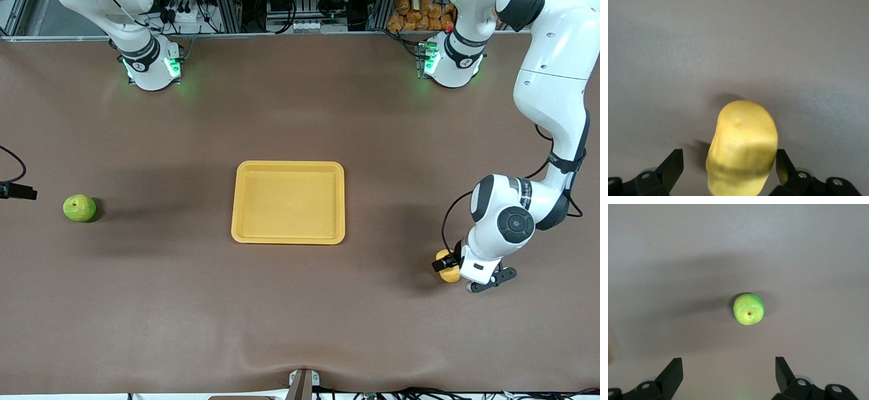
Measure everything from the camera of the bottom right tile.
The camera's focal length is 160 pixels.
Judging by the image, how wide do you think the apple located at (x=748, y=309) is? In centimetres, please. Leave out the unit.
8.1

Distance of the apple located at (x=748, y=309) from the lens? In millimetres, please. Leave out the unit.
399

